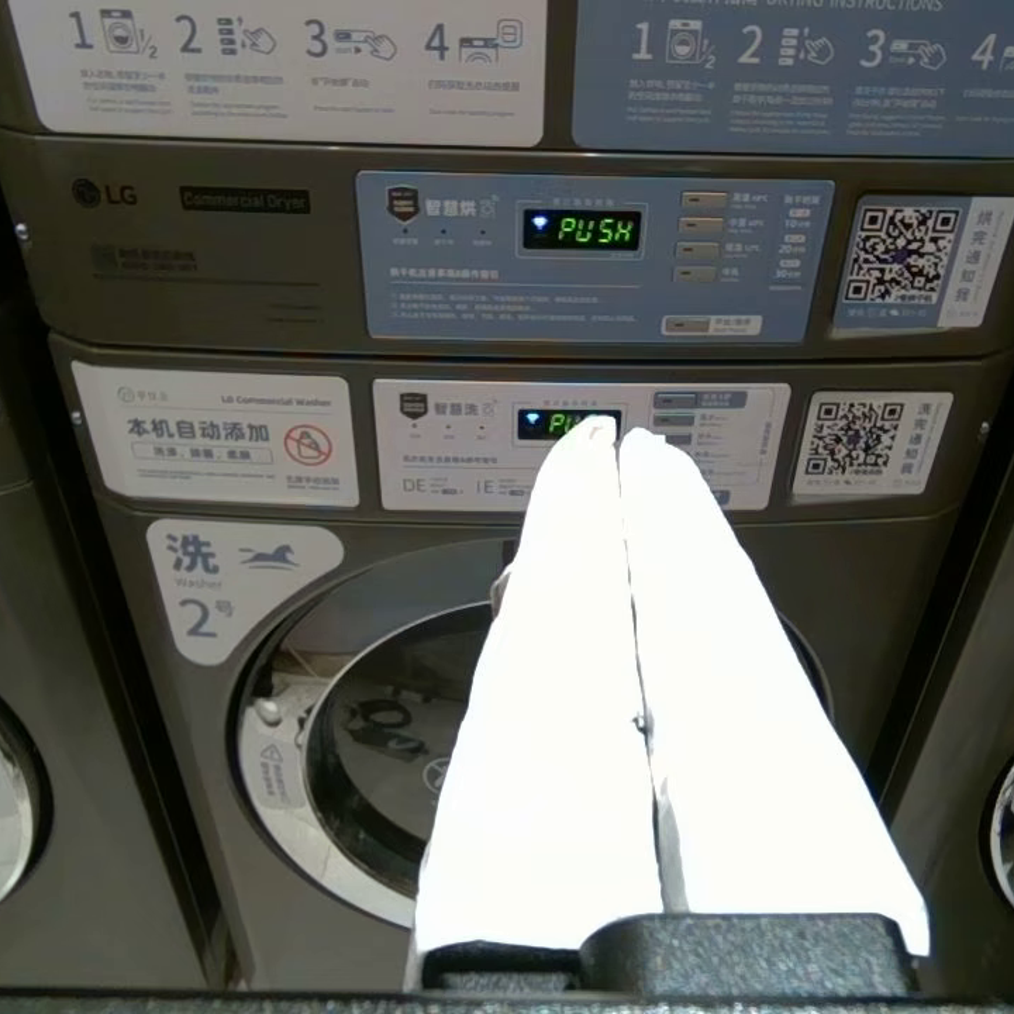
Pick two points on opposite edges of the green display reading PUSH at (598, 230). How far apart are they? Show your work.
Actual span ≈ 7.0 cm
Edge pixels: (523, 229), (640, 231)
Apparent span = √((640 - 523)² + (231 - 229)²) = 117 px
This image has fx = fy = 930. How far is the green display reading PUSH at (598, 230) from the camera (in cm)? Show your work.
Depth = focal length × actual span / apparent span = 930 × 7.0 / 117 = 55.6 cm
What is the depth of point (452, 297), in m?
0.58
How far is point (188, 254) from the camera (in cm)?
56.2
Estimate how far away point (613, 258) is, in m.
0.56
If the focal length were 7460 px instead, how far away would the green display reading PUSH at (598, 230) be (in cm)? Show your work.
Depth = focal length × actual span / apparent span = 7460 × 7.0 / 117 = 446.3 cm
